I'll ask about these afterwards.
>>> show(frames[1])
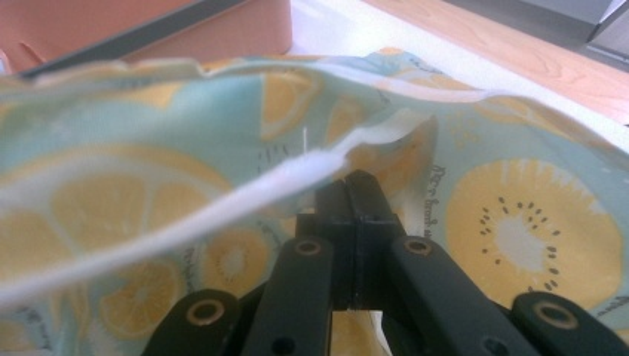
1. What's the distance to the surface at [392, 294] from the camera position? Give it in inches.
3
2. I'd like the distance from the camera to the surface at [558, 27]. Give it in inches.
52
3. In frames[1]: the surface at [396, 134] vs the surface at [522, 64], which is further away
surface at [522, 64]
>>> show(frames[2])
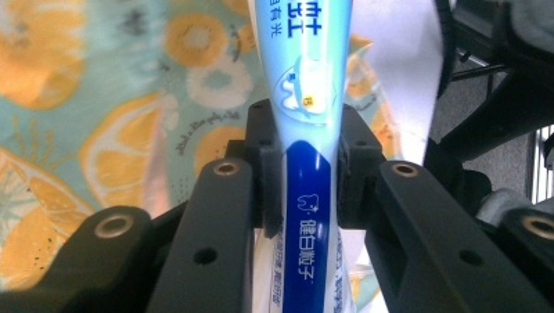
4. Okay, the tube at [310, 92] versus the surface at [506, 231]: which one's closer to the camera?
surface at [506, 231]
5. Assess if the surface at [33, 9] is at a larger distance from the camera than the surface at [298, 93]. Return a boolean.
true
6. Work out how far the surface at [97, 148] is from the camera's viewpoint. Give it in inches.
7
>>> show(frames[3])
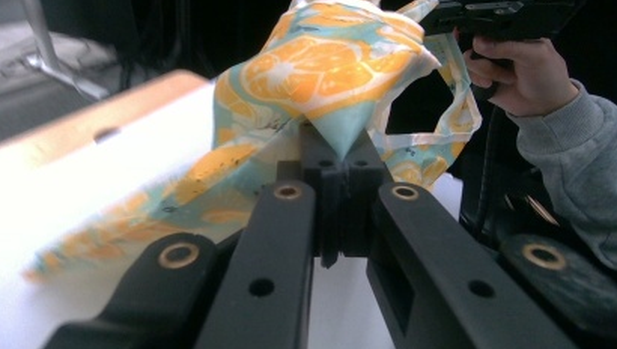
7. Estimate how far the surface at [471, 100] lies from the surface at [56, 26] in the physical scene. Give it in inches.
75
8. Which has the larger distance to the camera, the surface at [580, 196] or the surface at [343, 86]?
surface at [580, 196]
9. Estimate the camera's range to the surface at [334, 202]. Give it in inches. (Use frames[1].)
4
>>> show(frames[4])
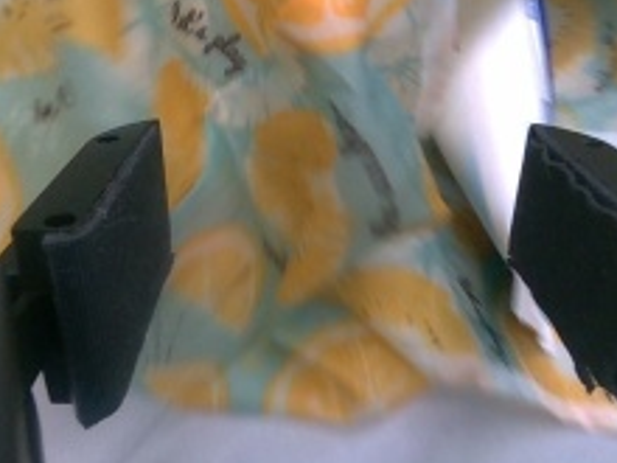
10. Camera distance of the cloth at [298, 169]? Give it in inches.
7
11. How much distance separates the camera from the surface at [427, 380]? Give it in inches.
6
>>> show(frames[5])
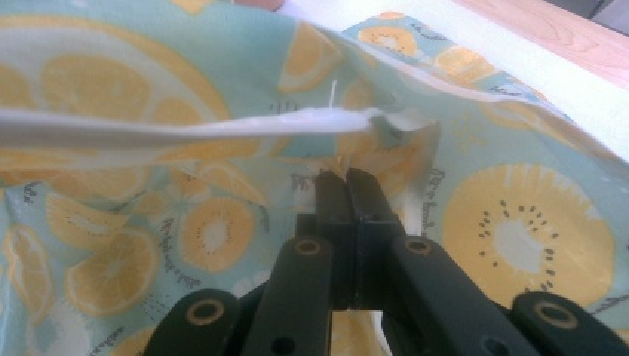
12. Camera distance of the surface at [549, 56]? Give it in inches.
10
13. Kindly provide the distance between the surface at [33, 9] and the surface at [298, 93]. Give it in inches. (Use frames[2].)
8
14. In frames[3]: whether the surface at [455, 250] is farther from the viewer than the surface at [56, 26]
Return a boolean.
false
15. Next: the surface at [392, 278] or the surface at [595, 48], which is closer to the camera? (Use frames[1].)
surface at [392, 278]
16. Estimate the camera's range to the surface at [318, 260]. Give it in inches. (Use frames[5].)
3
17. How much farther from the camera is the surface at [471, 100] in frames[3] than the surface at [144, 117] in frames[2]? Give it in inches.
4
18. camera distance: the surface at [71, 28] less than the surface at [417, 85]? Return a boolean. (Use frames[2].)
true
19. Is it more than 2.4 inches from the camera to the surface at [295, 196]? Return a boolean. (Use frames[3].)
true
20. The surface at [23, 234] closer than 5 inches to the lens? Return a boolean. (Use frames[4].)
true
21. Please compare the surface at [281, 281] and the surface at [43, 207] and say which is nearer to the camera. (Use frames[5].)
surface at [281, 281]
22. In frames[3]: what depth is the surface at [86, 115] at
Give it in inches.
20
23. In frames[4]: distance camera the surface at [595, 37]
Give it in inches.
9
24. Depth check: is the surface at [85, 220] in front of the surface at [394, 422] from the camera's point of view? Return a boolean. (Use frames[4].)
true
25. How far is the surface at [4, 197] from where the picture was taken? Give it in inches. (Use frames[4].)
6
